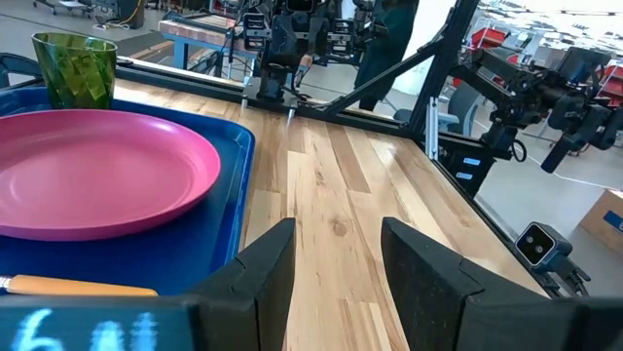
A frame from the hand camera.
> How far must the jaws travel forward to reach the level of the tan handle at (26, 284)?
8.5 centimetres.
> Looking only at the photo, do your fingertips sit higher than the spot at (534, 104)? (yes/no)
No.
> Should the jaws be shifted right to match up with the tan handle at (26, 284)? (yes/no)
No.
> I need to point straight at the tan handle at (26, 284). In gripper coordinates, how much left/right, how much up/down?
21.3 centimetres left, 9.0 centimetres down.
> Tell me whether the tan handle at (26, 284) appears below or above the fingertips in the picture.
Below.
